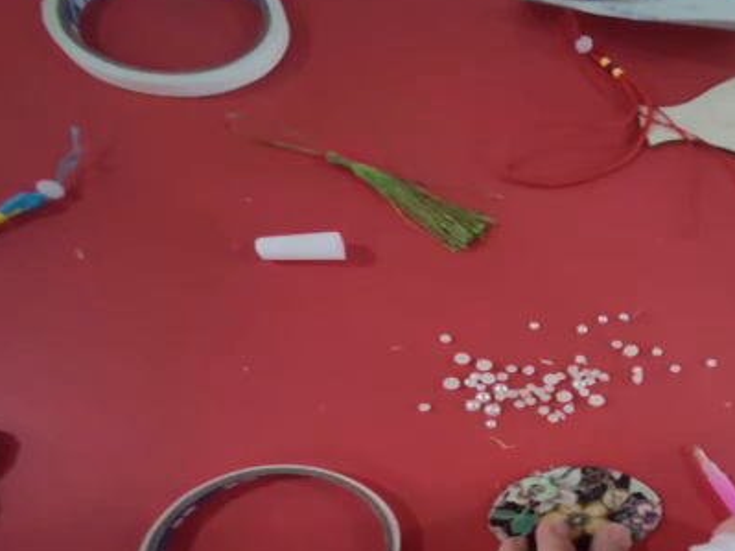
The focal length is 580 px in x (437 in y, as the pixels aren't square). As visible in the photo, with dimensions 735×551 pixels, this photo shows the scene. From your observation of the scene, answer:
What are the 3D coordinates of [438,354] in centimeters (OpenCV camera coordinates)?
(2.6, 3.9, 23.7)

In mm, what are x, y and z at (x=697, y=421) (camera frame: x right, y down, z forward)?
(131, 72, 206)

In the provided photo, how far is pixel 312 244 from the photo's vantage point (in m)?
0.27

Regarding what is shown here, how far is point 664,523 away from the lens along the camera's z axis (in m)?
0.18

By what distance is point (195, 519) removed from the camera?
212mm

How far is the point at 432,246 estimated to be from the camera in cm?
26.8

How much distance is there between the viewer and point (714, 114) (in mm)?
294

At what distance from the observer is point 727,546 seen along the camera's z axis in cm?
10.9

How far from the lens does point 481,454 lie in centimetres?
21.1

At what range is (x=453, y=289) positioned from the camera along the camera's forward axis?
0.26 metres

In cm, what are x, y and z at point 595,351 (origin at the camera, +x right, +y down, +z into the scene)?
(9.1, 3.7, 23.1)

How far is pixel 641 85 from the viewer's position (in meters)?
0.31
